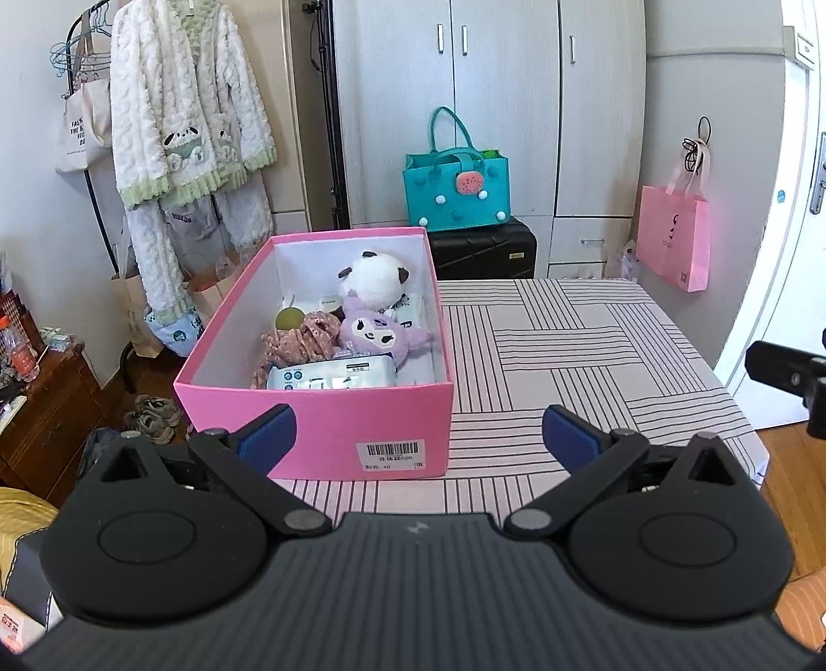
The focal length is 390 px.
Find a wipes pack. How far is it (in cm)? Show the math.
Position in the image: (331, 376)
Edges: (268, 376), (396, 370)
Size in pixels = sqrt((396 - 268)^2 + (376 - 370)^2) = 128 px
Actual size: about 12.6 cm
Distance from the camera = focal length * actual size / size in pixels = 390 * 12.6 / 128 = 38.4 cm
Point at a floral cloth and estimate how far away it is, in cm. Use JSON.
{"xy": [300, 344], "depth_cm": 38.0}
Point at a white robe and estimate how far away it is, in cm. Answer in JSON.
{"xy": [181, 114], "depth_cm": 73.8}
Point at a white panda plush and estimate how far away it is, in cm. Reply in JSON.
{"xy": [372, 276], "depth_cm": 44.0}
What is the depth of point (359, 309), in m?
0.428
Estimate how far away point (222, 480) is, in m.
0.067
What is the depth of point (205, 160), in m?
0.853
